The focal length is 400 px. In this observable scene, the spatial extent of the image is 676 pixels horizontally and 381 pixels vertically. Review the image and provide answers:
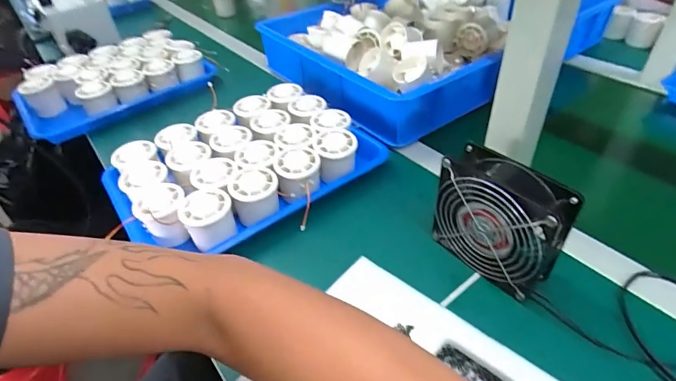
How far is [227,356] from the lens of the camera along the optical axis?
0.833ft

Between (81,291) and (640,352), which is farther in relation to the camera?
(640,352)

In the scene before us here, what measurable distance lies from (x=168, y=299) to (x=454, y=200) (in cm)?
27.5

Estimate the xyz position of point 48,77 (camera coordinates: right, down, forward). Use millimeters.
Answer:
(-547, -214, 749)

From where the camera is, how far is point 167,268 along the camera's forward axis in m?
0.241

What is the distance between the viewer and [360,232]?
496 millimetres

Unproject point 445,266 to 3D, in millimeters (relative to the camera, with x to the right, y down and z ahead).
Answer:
(128, 91, 471)

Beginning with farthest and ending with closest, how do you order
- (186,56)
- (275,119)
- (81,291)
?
(186,56) > (275,119) > (81,291)

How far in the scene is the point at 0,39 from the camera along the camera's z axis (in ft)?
5.420

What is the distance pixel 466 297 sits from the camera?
41.6 cm

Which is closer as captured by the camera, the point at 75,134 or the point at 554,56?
the point at 554,56

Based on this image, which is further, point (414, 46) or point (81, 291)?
point (414, 46)

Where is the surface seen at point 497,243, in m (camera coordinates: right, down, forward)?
(0.151, 0.050, 0.376)

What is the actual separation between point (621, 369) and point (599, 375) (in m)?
0.019

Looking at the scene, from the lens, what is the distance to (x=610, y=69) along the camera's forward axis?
0.763m

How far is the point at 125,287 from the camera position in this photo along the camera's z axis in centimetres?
22.0

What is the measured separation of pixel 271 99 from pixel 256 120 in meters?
0.061

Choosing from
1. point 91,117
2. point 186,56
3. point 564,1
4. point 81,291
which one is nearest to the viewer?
point 81,291

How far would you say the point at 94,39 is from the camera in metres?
0.943

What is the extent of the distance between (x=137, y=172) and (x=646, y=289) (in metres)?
0.579

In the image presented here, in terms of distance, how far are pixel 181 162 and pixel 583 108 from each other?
0.779 metres

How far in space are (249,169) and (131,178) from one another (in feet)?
0.484

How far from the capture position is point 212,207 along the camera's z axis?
1.435 feet
